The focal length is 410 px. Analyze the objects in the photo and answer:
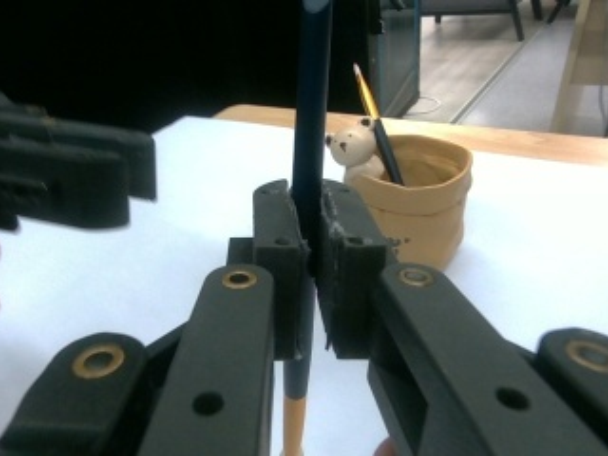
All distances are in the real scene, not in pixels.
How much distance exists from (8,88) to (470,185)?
114.5 centimetres

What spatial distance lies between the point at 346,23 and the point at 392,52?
0.47m

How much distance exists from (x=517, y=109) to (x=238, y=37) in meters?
1.45

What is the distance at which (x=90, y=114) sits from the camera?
116.2cm

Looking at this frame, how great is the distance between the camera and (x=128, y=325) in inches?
11.26

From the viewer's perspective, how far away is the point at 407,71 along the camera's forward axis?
203.9cm

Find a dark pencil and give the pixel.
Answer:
[308,114]

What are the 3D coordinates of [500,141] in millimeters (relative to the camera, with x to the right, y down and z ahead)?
(213, -94, 464)

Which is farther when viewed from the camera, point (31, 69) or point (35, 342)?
point (31, 69)

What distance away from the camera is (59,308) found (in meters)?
0.31

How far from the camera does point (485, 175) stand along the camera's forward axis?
14.98 inches

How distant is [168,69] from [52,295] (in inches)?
47.48

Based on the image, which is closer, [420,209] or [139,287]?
[420,209]

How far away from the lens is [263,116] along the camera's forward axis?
61.3 cm

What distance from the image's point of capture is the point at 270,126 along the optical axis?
57.9 centimetres

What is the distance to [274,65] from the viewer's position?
4.766 feet

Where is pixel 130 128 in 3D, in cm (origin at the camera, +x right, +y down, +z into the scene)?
(-55.8, -32.0, 128.3)

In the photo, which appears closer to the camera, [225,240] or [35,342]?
[35,342]
